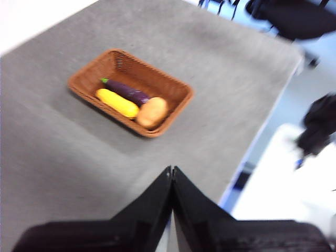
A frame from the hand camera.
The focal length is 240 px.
### How far off is pixel [168, 140] from the yellow vegetable at [117, 103], in cm?
15.9 centimetres

### How far is the potato at [153, 112] from pixel [70, 76], in cm?
31.8 centimetres

### How far from the camera would you say the yellow vegetable at [117, 103] is, in cm?
60.1 centimetres

### I want the one farther from the camera, the potato at [153, 112] or pixel [196, 203].
the potato at [153, 112]

### Range to pixel [122, 40], in cm?
83.2 centimetres

### Estimate the camera's range to pixel [232, 145]. Answer in cm.
61.3 centimetres

### I'm wondering how far pixel [199, 51] is from pixel [184, 203]. Answer in cm.
79.3 centimetres

### What's the difference between how far pixel [70, 76] is and how far pixel [184, 203] is from the camera, in cm?
63.1 centimetres

